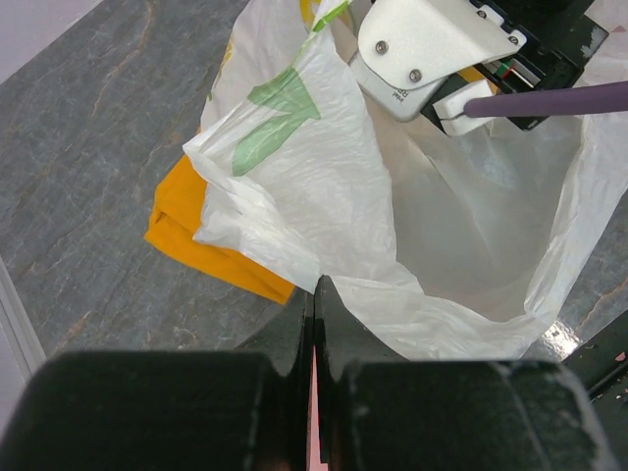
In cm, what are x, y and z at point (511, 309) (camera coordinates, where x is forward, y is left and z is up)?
(33.9, -17.0, -6.4)

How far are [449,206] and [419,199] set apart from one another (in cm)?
3.0

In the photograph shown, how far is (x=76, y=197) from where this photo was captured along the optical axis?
18.40 inches

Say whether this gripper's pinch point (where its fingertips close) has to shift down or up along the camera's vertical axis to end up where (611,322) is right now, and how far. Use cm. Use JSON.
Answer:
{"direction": "down", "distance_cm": 5.5}

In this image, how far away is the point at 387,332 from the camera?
14.3 centimetres

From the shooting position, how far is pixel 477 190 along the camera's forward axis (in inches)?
14.68

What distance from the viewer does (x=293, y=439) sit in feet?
0.20

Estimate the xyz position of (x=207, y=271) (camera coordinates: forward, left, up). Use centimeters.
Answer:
(40.4, 11.8, -3.6)

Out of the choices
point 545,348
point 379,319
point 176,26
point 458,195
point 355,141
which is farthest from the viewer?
point 176,26

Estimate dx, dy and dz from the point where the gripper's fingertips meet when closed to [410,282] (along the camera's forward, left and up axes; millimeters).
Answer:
(19, -41, -1)

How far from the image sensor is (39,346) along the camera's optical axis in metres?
0.43

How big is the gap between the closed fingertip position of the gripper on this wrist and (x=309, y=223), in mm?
30

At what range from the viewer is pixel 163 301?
1.351ft

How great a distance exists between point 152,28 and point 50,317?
38.6 cm

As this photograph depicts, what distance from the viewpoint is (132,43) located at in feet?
1.67

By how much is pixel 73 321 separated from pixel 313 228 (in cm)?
39.2

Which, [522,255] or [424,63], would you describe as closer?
[424,63]

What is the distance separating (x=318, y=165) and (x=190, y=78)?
0.38 meters

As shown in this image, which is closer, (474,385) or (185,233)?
(474,385)

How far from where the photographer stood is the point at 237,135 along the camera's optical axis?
156mm

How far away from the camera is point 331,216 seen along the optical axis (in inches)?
6.74

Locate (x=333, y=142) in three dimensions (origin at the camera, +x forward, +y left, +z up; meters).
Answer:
(0.171, -0.006, 0.042)

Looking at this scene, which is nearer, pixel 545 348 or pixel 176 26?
pixel 545 348

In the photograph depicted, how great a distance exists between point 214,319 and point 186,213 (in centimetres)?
11.6

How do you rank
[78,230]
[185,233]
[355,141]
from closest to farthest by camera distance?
[355,141]
[185,233]
[78,230]

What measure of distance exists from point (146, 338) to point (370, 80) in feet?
1.18

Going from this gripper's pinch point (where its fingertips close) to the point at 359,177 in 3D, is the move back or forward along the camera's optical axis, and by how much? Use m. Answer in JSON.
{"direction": "forward", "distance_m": 0.027}
